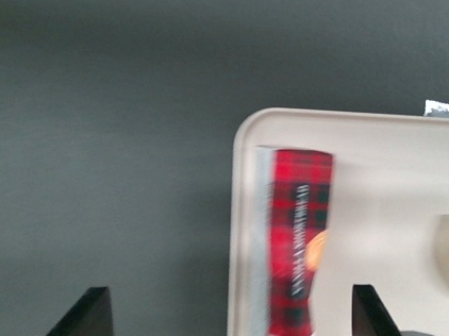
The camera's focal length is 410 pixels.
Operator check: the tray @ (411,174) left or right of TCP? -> right
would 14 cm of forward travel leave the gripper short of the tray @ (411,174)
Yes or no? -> yes
